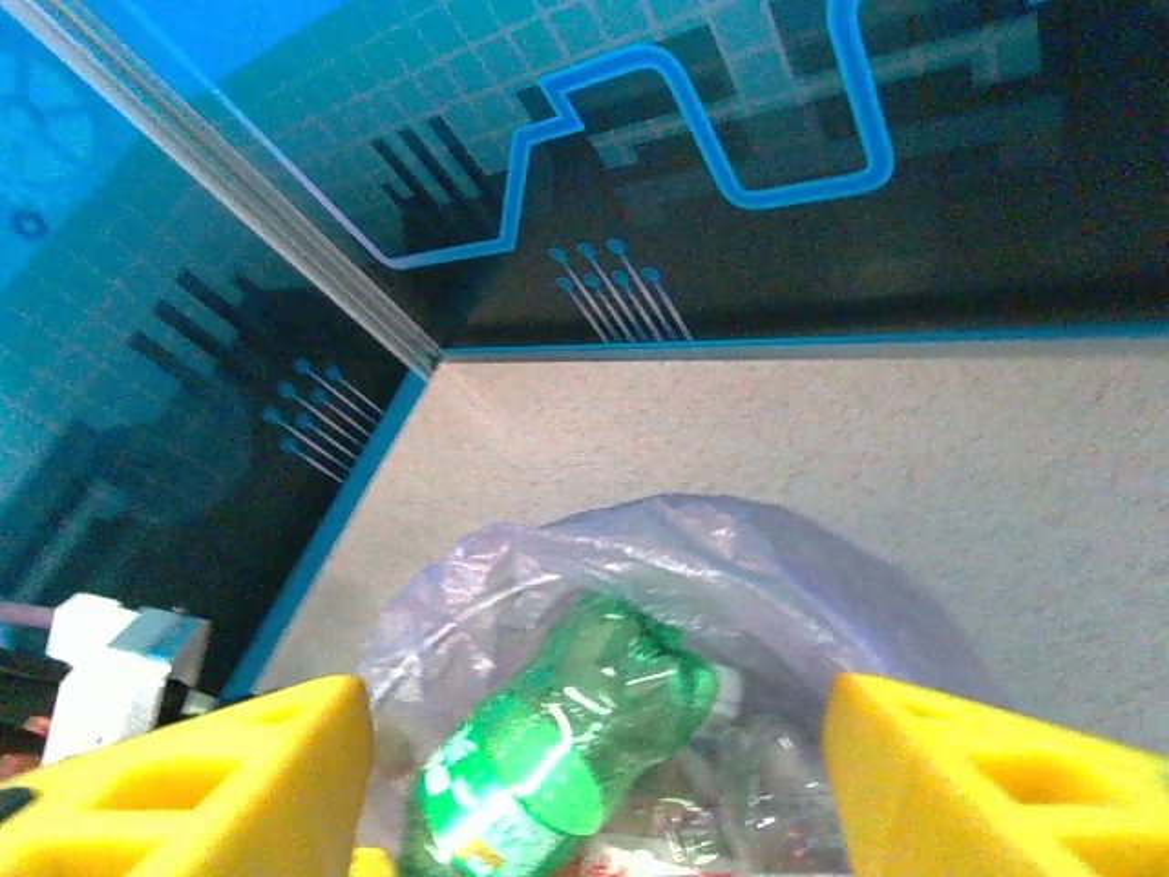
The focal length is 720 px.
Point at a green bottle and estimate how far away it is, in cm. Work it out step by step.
Position in the image: (548, 750)
Edges: (489, 699), (610, 815)
Apparent span = √((610 - 489)² + (815 - 699)²) = 168 px
Actual span ≈ 5.8 cm
Distance from the camera = focal length × actual span / apparent span = 720 × 5.8 / 168 = 24.9 cm
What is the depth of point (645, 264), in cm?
67.7
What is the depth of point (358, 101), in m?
0.64
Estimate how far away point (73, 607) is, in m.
0.27
